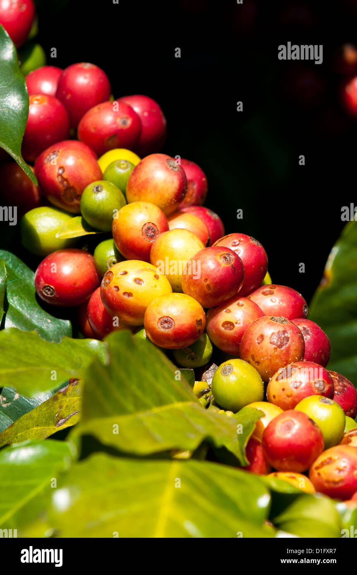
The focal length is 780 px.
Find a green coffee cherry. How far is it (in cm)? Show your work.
Pixel: (44, 230)
Edges: (21, 239), (72, 216)
Size in pixels = √((72 − 21)² + (239 − 216)²) = 56 px
True size ≈ 1.4 cm
Distance = focal length × true size ÷ size in pixels = 780 × 1.4 ÷ 56 = 19.5 cm
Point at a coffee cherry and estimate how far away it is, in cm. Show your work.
Pixel: (66, 173)
Edges: (58, 207), (74, 140)
Size in pixels = √((74 − 58)² + (207 − 140)²) = 69 px
True size ≈ 1.7 cm
Distance = focal length × true size ÷ size in pixels = 780 × 1.7 ÷ 69 = 19.2 cm
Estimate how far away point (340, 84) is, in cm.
24.7
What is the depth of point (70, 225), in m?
0.186
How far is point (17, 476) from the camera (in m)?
0.137
